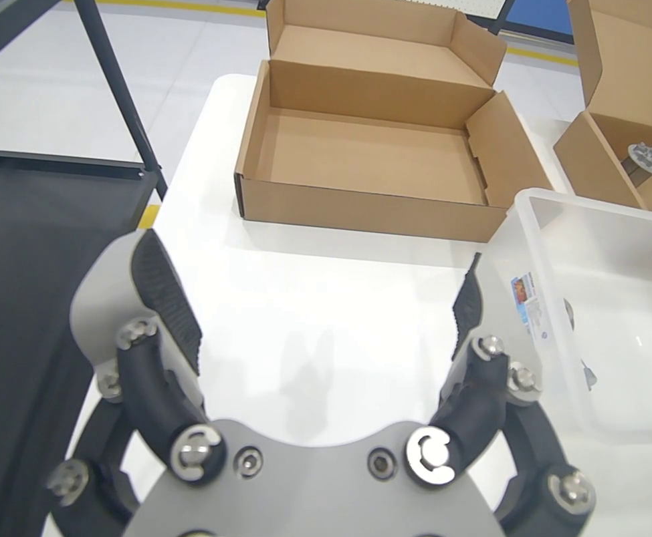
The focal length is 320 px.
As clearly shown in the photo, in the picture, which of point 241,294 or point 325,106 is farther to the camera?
point 325,106

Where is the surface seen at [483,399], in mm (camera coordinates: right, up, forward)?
(36, -30, 78)

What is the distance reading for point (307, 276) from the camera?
31.1cm

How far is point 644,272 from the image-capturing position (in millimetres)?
382

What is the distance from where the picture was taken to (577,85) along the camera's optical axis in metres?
1.758

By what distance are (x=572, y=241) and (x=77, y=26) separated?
2.190 meters

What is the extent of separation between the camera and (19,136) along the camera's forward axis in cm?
100.8

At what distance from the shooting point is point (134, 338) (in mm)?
81

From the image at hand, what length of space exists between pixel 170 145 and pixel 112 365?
4.070 ft

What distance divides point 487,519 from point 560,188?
0.491 metres

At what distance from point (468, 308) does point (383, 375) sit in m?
0.186

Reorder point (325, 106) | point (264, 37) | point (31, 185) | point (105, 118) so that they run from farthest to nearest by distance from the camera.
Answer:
1. point (264, 37)
2. point (105, 118)
3. point (31, 185)
4. point (325, 106)

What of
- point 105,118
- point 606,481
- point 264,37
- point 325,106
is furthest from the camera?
point 264,37

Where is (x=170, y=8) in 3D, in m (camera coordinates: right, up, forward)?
(-0.842, 1.420, 1.520)

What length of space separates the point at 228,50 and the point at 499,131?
4.912ft

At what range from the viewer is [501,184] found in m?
0.381

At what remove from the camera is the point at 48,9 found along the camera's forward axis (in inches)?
11.21

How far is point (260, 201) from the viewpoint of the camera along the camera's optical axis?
0.985ft

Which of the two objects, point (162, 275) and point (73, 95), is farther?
point (73, 95)

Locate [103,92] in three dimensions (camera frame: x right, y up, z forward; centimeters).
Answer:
(-92.2, 72.9, 117.1)

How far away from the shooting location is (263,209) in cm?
31.1

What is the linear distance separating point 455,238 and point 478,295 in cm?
27.1

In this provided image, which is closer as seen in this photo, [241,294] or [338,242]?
[241,294]
